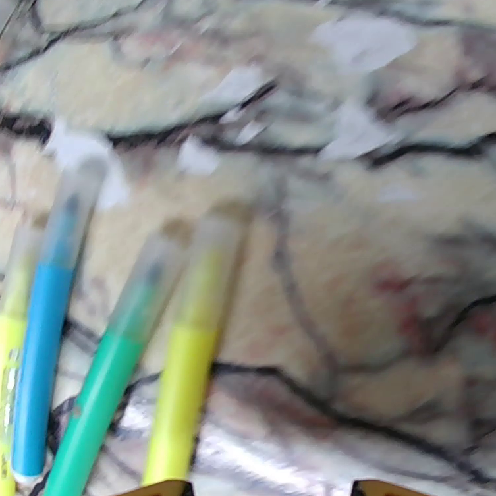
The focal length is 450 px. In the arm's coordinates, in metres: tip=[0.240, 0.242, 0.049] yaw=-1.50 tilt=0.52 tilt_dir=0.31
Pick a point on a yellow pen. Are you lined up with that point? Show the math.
Yellow pen: at (215, 244)
Where the gripper would land: (303, 399)
Offset right in the image ~ -0.029 m
Offset up in the image ~ 0.052 m
Image right, in the arm's axes = (cos(yaw), sin(yaw)) = (cos(-1.50), sin(-1.50)) = (0.071, -0.997)
Image up, in the arm's axes = (-sin(yaw), cos(yaw)) = (0.997, 0.071)
Move = offset right * image right + offset up * image up = -0.029 * (0.071, -0.997) + 0.052 * (0.997, 0.071) = (0.050, 0.033) m
Goal = tip + move = (0.240, 0.242) + (0.050, 0.033) = (0.290, 0.275) m
Length of the move = sqrt(0.050**2 + 0.033**2) = 0.060 m
Lined up (within 0.02 m)? 0.060 >= 0.02, so no
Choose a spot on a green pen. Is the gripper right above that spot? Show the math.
Green pen: at (145, 294)
Where the gripper would land: (303, 399)
Offset right in the image ~ -0.055 m
Offset up in the image ~ 0.035 m
Image right, in the arm's axes = (cos(yaw), sin(yaw)) = (cos(-1.50), sin(-1.50)) = (0.071, -0.997)
Image up, in the arm's axes = (-sin(yaw), cos(yaw)) = (0.997, 0.071)
Move = offset right * image right + offset up * image up = -0.055 * (0.071, -0.997) + 0.035 * (0.997, 0.071) = (0.031, 0.057) m
Goal = tip + move = (0.240, 0.242) + (0.031, 0.057) = (0.271, 0.299) m
Length of the move = sqrt(0.031**2 + 0.057**2) = 0.065 m
Lined up (within 0.02 m)? 0.065 >= 0.02, so no
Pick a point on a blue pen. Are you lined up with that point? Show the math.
Blue pen: at (78, 193)
Where the gripper would land: (303, 399)
Offset right in the image ~ -0.084 m
Offset up in the image ~ 0.072 m
Image right, in the arm's axes = (cos(yaw), sin(yaw)) = (cos(-1.50), sin(-1.50)) = (0.071, -0.997)
Image up, in the arm's axes = (-sin(yaw), cos(yaw)) = (0.997, 0.071)
Move = offset right * image right + offset up * image up = -0.084 * (0.071, -0.997) + 0.072 * (0.997, 0.071) = (0.066, 0.089) m
Goal = tip + move = (0.240, 0.242) + (0.066, 0.089) = (0.306, 0.331) m
Length of the move = sqrt(0.066**2 + 0.089**2) = 0.111 m
Lined up (within 0.02 m)? 0.111 >= 0.02, so no
